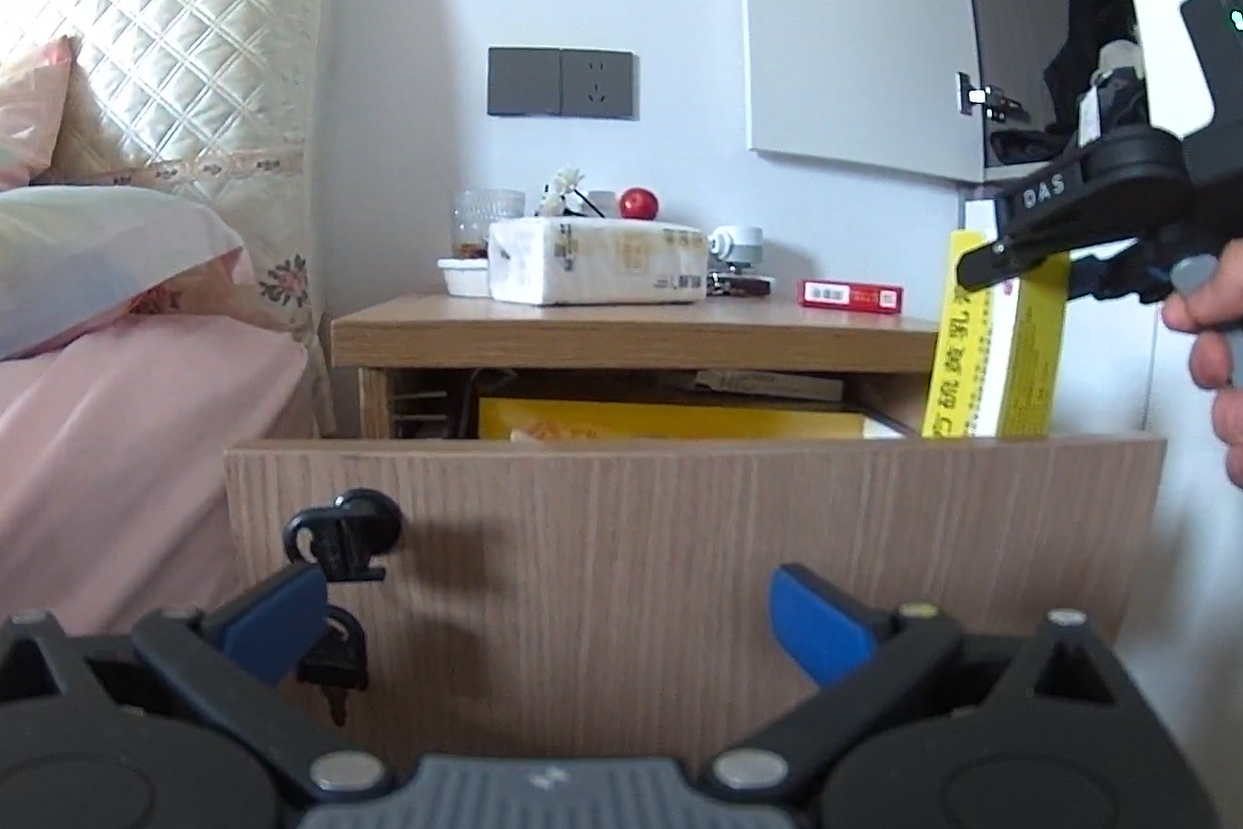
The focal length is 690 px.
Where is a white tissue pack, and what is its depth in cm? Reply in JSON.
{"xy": [542, 262], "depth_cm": 41.5}
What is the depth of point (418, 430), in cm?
40.5
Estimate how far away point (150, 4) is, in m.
0.546
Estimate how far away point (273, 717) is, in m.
0.067
